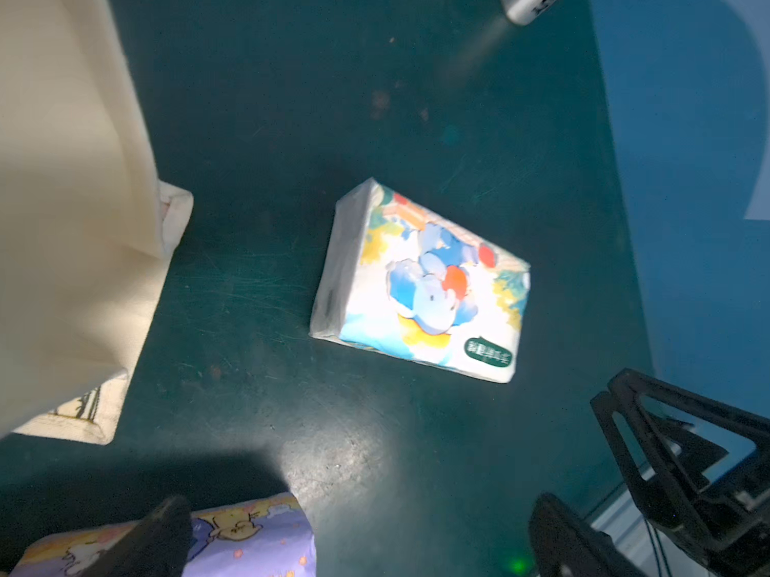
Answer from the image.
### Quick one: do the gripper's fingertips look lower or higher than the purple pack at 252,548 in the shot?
Higher

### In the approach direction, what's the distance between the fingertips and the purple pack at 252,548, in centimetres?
3.8 cm

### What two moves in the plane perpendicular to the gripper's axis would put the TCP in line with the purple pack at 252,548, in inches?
Left by 2.2 in, down by 3.8 in

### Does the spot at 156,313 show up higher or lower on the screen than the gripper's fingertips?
Higher

